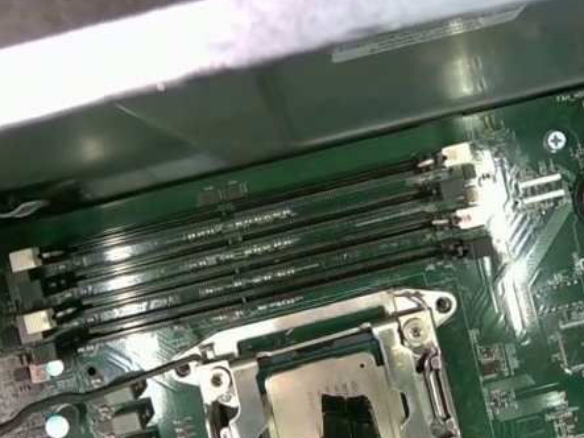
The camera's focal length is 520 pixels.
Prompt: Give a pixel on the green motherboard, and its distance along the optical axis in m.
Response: (579, 321), 0.181 metres

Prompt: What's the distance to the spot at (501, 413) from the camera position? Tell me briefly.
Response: About 0.182 metres from the camera.

